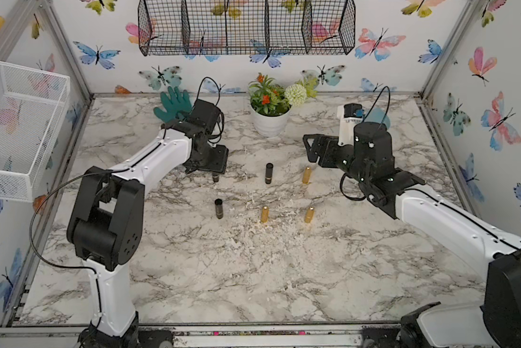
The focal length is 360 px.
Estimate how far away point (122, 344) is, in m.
0.652
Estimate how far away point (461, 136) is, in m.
1.102
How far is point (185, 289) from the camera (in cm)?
83.6
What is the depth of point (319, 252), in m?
0.890
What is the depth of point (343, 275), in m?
0.855
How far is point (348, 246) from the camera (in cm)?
90.2
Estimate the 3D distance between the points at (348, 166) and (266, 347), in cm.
42.6
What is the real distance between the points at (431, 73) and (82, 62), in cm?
115.7
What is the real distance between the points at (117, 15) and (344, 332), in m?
0.998
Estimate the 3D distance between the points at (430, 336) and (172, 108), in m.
0.908
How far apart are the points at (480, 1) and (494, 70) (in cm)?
19.3
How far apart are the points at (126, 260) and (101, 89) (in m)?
0.853
